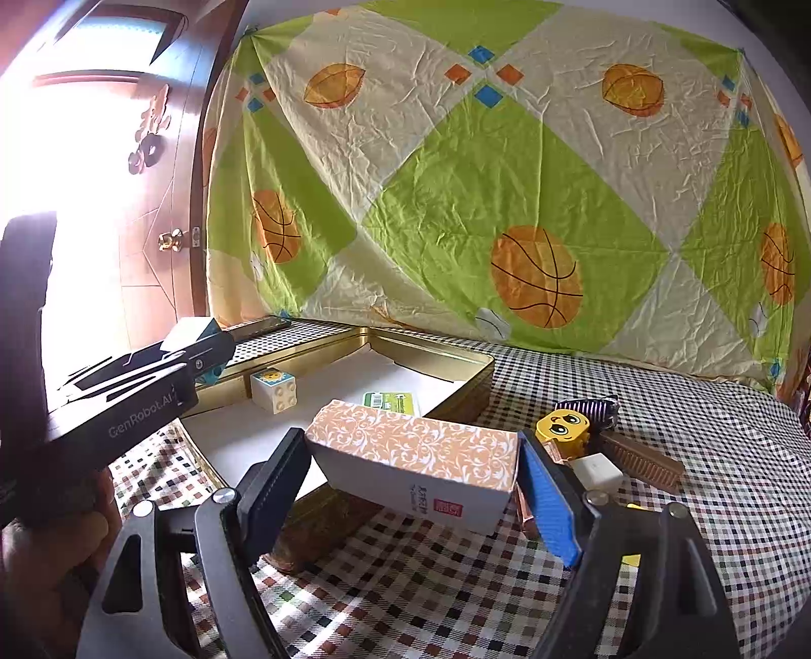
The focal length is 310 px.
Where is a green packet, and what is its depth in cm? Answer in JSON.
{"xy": [393, 401], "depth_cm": 27.0}
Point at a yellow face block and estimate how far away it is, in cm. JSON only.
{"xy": [563, 431], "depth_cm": 22.8}
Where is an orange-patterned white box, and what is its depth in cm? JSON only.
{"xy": [416, 462], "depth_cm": 9.8}
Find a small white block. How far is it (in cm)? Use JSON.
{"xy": [601, 469], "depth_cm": 19.1}
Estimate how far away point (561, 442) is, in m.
0.21
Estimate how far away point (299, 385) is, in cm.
33.8
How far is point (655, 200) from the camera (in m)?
0.34
